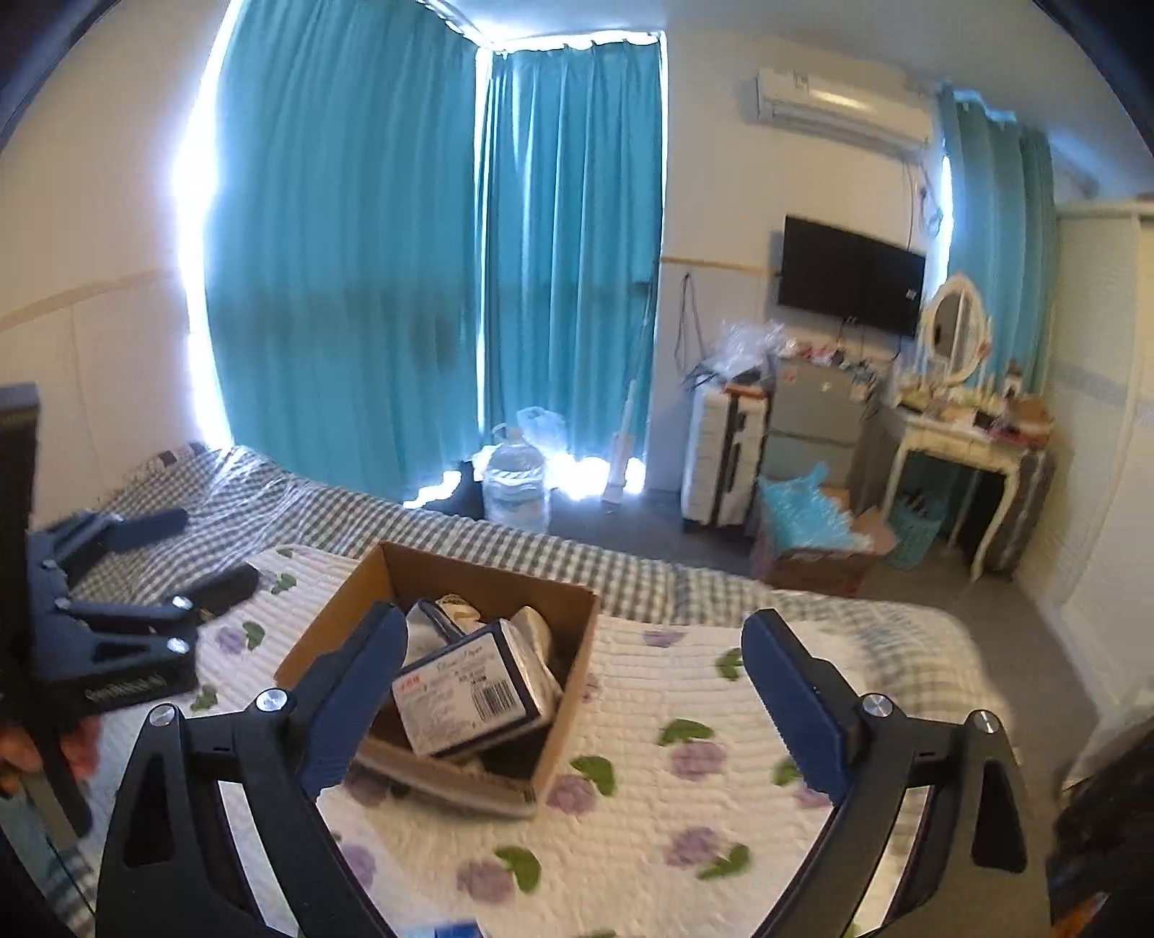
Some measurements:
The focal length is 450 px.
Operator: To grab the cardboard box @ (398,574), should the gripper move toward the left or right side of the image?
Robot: Left.
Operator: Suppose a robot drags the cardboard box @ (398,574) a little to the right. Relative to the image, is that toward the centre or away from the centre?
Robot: Toward the centre.
